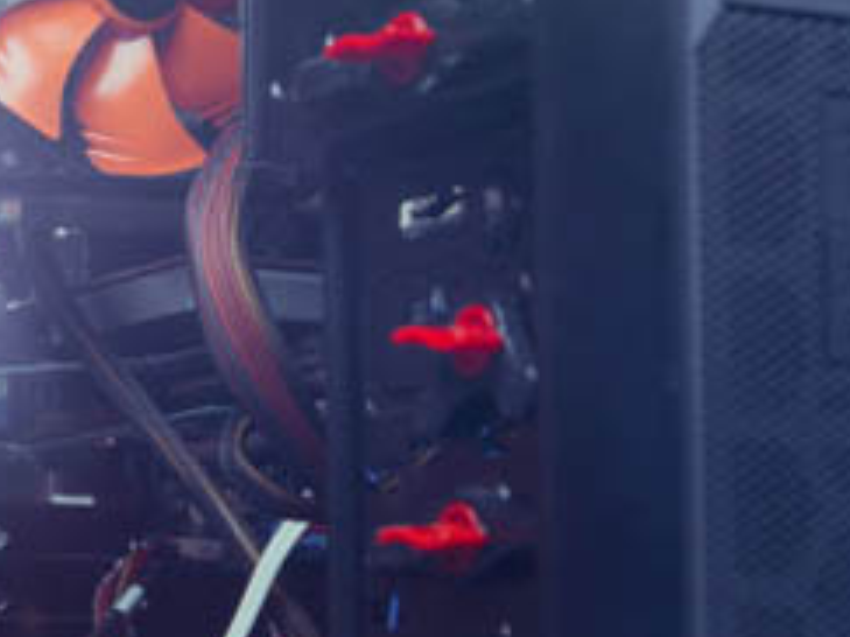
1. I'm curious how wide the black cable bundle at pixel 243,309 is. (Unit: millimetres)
about 19 mm
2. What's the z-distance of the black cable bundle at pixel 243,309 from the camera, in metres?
about 1.007 m
